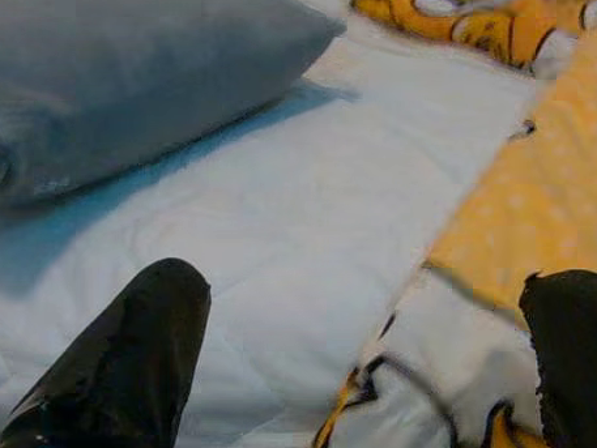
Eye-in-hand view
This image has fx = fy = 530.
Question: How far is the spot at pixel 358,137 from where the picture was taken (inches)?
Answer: 20.8

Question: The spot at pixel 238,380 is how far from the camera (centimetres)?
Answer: 35.3

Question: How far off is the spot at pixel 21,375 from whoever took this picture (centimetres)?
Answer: 36.7

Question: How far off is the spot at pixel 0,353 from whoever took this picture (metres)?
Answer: 0.372

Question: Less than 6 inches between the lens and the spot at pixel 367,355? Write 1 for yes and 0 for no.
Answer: 0

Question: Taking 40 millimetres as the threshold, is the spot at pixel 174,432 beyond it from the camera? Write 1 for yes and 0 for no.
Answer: 1

